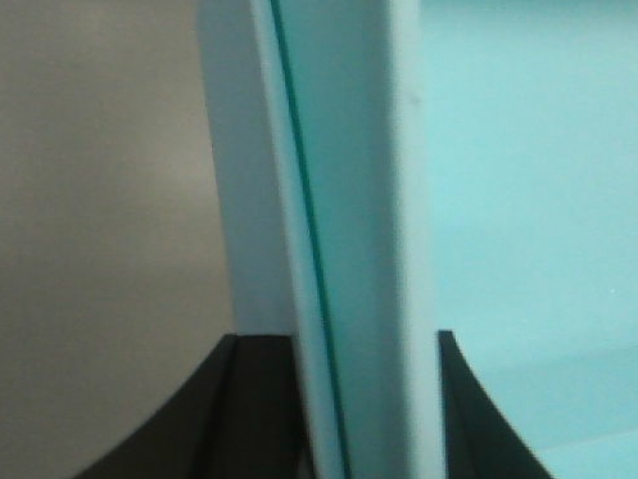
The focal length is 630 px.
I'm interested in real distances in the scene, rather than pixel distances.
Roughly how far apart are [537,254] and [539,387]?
44 mm

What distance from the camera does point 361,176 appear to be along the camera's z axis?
0.082 metres

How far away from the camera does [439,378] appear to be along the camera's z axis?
0.086 meters

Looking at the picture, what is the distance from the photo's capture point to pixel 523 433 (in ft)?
0.695

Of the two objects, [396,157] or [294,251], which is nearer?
[396,157]

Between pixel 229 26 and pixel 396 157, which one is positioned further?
pixel 229 26

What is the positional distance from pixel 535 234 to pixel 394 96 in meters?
0.146

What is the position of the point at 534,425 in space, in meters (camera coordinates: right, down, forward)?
(0.070, 0.061, 0.213)

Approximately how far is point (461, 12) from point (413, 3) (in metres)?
0.136

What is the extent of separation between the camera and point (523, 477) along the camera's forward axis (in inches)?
2.84

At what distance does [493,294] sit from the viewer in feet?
0.668

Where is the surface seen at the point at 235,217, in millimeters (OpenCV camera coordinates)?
(-27, -7, 203)

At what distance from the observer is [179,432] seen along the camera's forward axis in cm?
7.9

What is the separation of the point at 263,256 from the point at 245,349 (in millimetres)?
39

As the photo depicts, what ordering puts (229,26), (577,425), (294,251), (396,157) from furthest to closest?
(577,425), (229,26), (294,251), (396,157)

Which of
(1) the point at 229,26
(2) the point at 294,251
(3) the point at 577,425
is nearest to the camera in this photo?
(2) the point at 294,251

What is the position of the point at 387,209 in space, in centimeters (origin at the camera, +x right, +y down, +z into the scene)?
(0.8, -0.4, 7.6)

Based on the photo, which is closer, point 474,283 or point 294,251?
point 294,251

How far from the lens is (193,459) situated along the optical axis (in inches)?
2.89

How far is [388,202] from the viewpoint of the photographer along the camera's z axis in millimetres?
75

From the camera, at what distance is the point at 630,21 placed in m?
0.205

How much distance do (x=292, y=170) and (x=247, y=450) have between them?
0.147 feet
